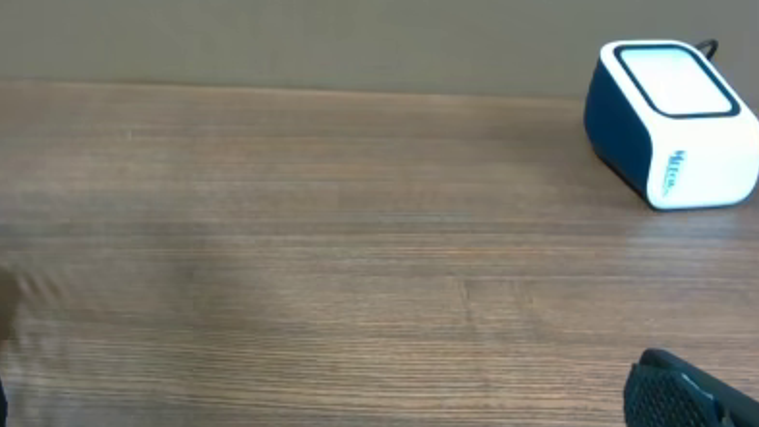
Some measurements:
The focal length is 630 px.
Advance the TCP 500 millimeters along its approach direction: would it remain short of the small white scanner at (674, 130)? no
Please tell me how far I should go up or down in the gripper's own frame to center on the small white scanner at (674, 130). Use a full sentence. The up/down offset of the small white scanner at (674, 130) from the tool axis, in the end effector's frame, is 97 millimeters down.
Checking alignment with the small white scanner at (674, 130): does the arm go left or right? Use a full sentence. Aligning the TCP with the small white scanner at (674, 130) requires a shift to the right.
